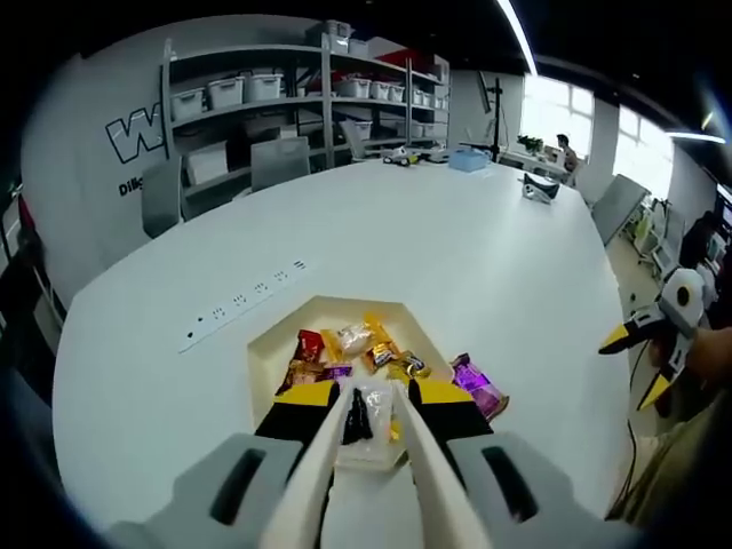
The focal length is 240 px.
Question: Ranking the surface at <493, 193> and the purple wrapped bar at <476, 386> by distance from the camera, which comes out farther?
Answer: surface at <493, 193>

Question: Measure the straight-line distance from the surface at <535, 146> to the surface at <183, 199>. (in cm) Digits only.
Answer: 427.1

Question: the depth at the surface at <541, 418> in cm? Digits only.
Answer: 18.1

